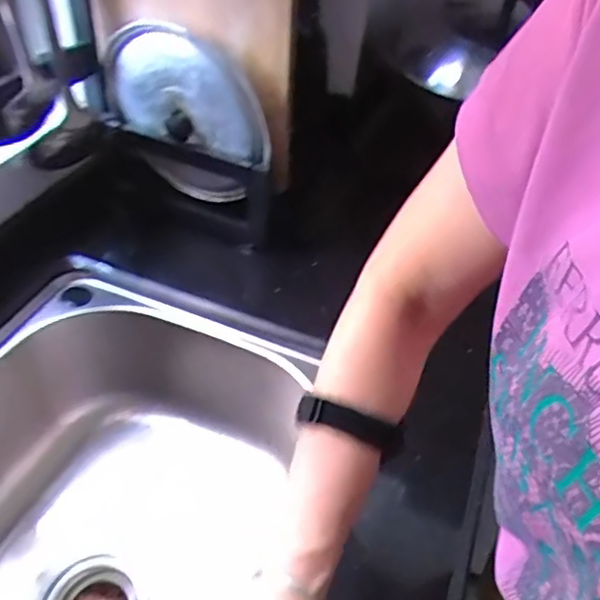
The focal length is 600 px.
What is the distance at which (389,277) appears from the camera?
379 millimetres

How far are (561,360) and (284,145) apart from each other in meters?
0.51

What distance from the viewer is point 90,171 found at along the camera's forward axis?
0.73m

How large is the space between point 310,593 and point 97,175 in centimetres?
55.8

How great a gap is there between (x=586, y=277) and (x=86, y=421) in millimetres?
665

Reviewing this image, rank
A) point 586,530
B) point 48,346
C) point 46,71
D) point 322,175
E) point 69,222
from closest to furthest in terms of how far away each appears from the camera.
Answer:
point 586,530 < point 46,71 < point 48,346 < point 69,222 < point 322,175

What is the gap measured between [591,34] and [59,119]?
1.865 ft

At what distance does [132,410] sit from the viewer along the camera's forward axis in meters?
0.81

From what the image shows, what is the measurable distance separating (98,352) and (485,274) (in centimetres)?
53.1

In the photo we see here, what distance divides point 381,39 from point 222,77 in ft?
1.30

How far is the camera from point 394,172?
110.7 centimetres

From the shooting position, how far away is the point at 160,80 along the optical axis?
27.09 inches

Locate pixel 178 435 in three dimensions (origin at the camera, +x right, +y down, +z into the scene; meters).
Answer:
(-0.162, 0.181, 0.799)

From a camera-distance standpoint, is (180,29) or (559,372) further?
(180,29)

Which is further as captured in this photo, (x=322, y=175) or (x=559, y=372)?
(x=322, y=175)

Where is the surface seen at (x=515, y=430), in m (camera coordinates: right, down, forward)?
(0.103, 0.062, 0.286)

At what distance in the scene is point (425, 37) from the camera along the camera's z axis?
0.99 metres

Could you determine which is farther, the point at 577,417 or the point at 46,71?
the point at 46,71

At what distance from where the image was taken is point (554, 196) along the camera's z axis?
0.898ft

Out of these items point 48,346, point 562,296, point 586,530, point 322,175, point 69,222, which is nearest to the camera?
point 586,530

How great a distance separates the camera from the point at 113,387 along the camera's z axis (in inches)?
31.18

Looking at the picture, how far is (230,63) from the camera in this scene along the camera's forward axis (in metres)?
0.65

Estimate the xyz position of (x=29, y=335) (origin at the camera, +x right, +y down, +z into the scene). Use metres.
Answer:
(-0.308, 0.041, 0.682)
